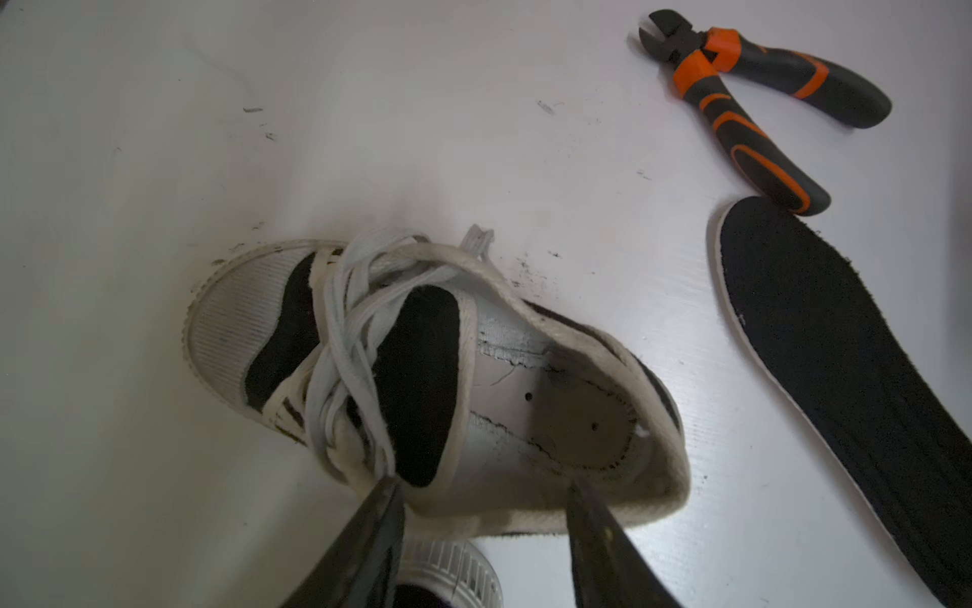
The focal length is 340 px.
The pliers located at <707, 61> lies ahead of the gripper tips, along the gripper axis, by 0.192 meters.
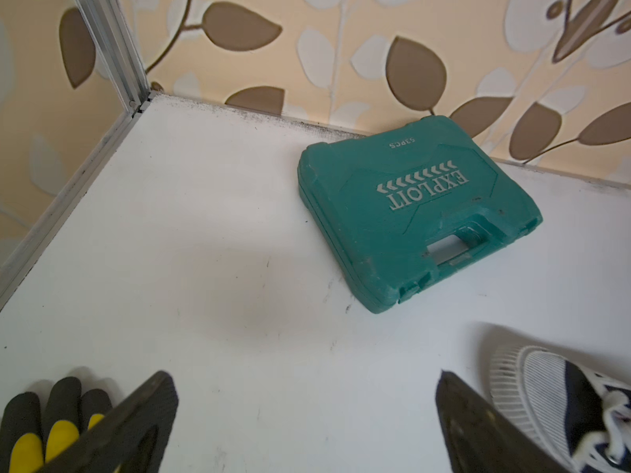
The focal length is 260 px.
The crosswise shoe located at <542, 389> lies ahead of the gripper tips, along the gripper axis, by 0.078 meters.
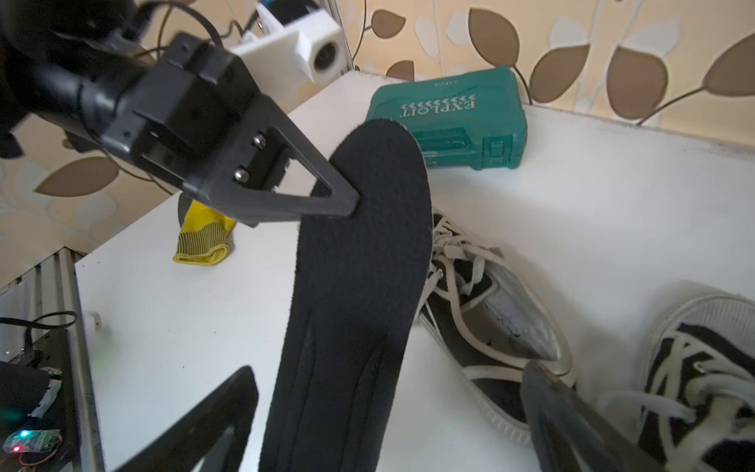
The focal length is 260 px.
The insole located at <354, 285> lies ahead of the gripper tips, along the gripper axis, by 0.058 meters.
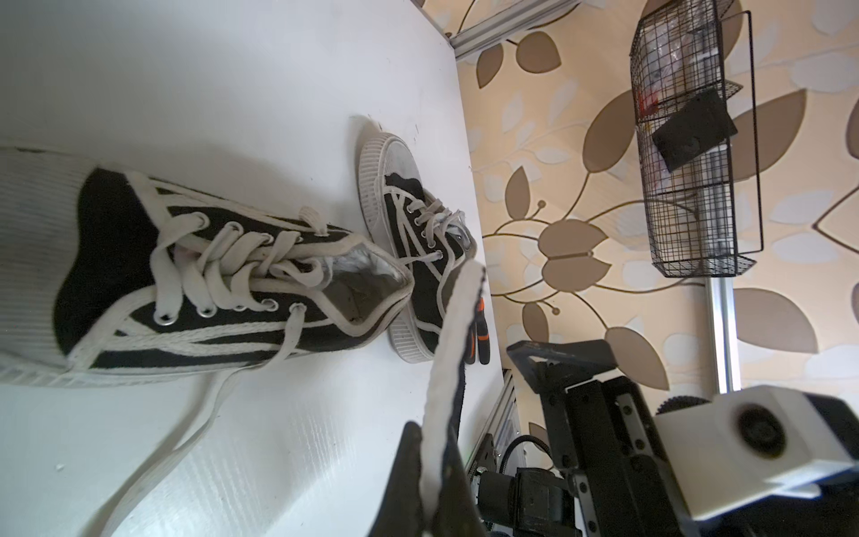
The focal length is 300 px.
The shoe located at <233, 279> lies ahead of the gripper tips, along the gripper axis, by 0.064 meters.
